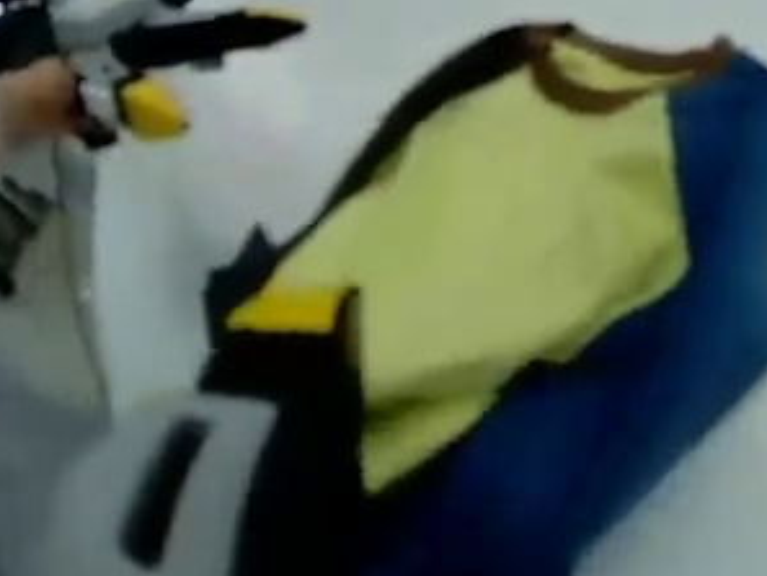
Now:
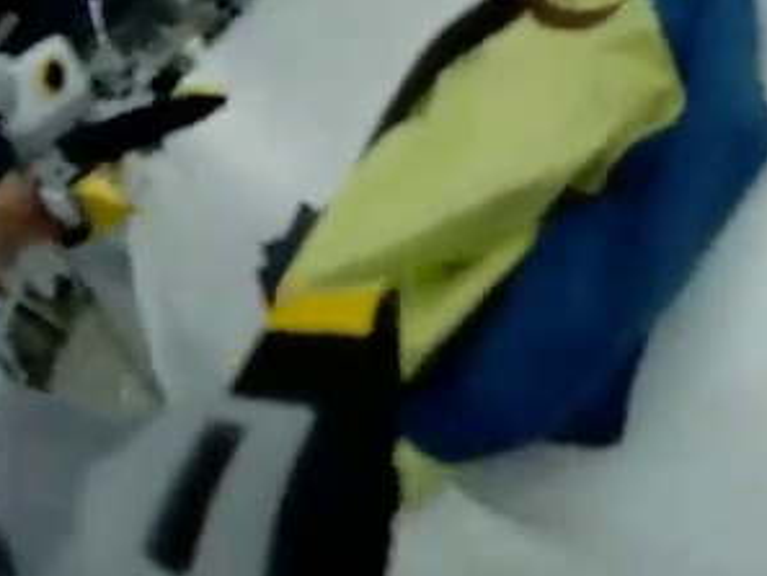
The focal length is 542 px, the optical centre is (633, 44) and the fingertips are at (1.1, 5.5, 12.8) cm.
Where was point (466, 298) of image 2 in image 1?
[421, 446]
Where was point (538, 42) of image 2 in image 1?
[534, 114]
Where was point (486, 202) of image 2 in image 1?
[444, 345]
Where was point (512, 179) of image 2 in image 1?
[474, 324]
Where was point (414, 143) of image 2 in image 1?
[372, 230]
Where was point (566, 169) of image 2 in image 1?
[534, 338]
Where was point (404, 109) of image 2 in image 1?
[368, 171]
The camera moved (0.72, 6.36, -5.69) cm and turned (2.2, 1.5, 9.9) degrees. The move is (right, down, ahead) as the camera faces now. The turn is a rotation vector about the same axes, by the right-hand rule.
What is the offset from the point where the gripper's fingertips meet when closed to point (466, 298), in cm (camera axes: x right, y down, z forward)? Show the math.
In image 1: (421, 446)
Lens distortion: too large to triangulate
Depth ≈ 17.9 cm
Right of the camera ≈ -6.2 cm
Down from the camera ≈ 9.4 cm
From the fingertips = (right, down, depth) - fingertips = (-6.2, 9.4, 17.9) - (1.1, 5.5, 12.8) = (-7.3, 3.9, 5.1) cm
Between the fingers? no
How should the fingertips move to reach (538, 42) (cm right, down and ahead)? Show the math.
In image 1: (534, 114)
Lens distortion: small
Without the rotation = (534, 114) rotated by (-2.2, -1.5, -9.9) degrees = (534, 153)
Parallax in y = 153 - 42 = 111 px
Pixels from centre = 153 - 44 = 109 px
Depth = (focal length · move down - pixels from centre · move ahead) / parallax = (542 · 6.36 - 109 · (-5.69)) / 111 = (3447.12 - (-620.21)) / 111 = 4067.33 / 111 = 36.6 cm
Right of the camera = (x - centre x) · depth / focal length = (538 - 633) · 36.6 / 542 = -6.4 cm
Down from the camera = (y - centre y) · depth / focal length = (42 - 44) · 36.6 / 542 = -0.1 cm
From the fingertips = (right, down, depth) - fingertips = (-6.4, -0.1, 36.6) - (1.1, 5.5, 12.8) = (-7.5, -5.6, 23.8) cm
Between the fingers? no
